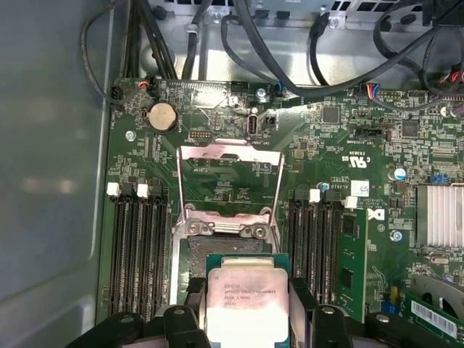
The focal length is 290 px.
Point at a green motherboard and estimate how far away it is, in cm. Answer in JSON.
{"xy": [358, 159], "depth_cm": 20.7}
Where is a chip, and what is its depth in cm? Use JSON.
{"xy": [330, 114], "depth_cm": 20.9}
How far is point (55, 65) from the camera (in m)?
0.150
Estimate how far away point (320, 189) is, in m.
0.199
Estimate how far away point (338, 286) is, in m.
0.193
